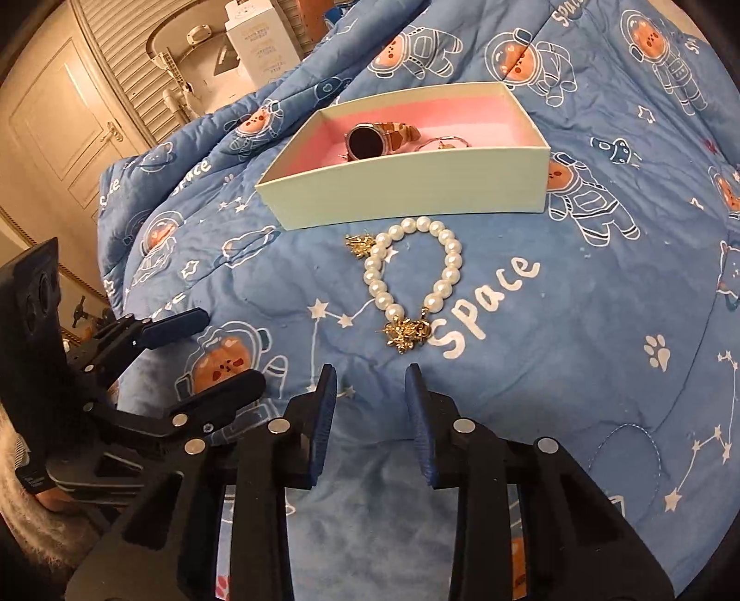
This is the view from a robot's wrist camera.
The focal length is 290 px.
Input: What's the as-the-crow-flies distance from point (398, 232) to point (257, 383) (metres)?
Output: Roughly 0.118 m
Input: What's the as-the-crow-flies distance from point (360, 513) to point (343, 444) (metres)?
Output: Roughly 0.033 m
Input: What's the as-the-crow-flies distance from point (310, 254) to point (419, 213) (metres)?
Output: Roughly 0.079 m
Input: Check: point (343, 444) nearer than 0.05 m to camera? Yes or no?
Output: No
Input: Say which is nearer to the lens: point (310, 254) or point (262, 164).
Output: Point (310, 254)
